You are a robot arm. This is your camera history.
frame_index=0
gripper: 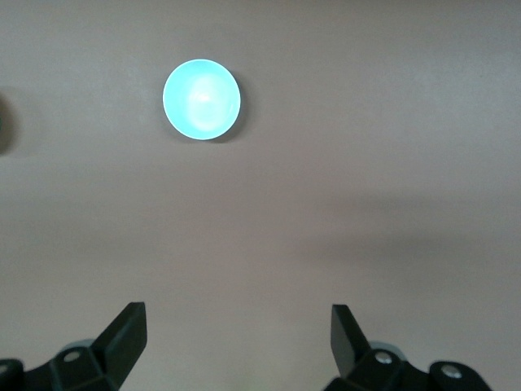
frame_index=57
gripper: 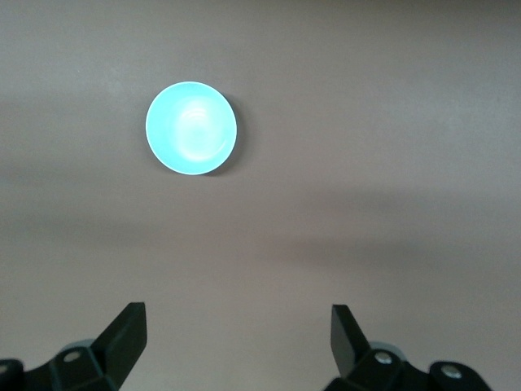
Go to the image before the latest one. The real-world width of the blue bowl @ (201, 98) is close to 12.2cm.
